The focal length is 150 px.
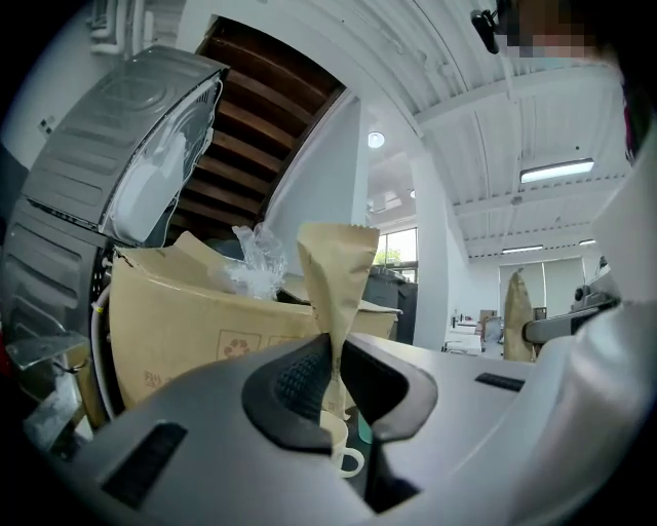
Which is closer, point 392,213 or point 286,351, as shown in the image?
point 286,351

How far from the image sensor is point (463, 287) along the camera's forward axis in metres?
4.348

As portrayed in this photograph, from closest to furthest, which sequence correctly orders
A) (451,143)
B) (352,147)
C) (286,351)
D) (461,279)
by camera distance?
(286,351) → (352,147) → (451,143) → (461,279)

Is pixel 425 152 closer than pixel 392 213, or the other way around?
pixel 425 152

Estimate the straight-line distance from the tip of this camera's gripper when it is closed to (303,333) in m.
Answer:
0.124

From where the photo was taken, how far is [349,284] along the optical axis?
3.85 inches

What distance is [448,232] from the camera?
1096 millimetres

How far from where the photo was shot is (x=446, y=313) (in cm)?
92.5

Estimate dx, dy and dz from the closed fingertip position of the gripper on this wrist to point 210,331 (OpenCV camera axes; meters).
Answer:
(-0.146, 0.028, 0.035)

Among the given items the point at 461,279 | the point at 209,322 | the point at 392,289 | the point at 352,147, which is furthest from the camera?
the point at 461,279

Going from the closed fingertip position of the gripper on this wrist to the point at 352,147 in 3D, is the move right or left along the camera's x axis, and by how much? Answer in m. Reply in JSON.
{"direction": "right", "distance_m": 0.129}

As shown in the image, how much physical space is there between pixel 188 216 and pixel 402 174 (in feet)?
11.887

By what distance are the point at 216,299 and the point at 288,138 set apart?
64.02 inches

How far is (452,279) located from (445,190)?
1641mm

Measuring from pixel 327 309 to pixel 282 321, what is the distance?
0.122 metres

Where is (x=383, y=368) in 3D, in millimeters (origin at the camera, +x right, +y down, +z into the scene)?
(27, 54, 67)

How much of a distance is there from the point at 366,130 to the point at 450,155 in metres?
1.456

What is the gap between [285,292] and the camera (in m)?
0.320

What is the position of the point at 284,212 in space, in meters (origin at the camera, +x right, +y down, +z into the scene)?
(-0.424, -0.458, 1.389)

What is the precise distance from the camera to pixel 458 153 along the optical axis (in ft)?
4.495

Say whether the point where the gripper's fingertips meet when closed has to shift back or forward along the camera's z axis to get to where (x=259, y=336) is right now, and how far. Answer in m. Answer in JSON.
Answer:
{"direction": "forward", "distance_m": 0.066}

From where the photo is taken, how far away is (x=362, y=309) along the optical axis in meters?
0.286

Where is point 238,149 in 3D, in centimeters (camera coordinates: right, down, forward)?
(-83.2, -101.7, 111.4)

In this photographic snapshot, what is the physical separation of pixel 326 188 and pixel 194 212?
5.017 feet

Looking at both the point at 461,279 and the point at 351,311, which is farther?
the point at 461,279

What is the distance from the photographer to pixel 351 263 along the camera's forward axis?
3.86 inches

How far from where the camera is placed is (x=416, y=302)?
1.299 metres
